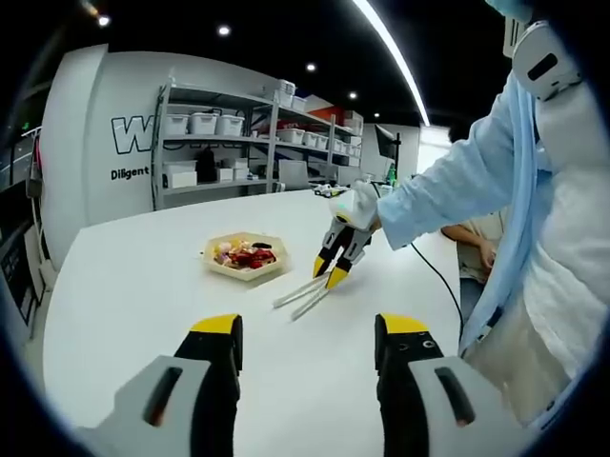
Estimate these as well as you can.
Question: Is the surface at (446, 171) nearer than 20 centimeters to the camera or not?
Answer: no

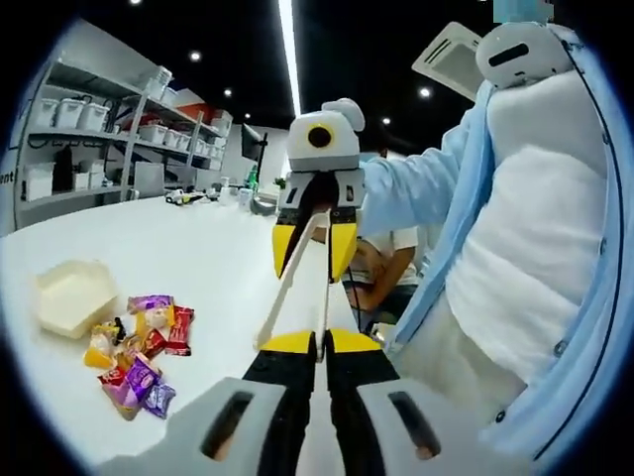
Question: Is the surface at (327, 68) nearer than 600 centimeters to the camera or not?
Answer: yes

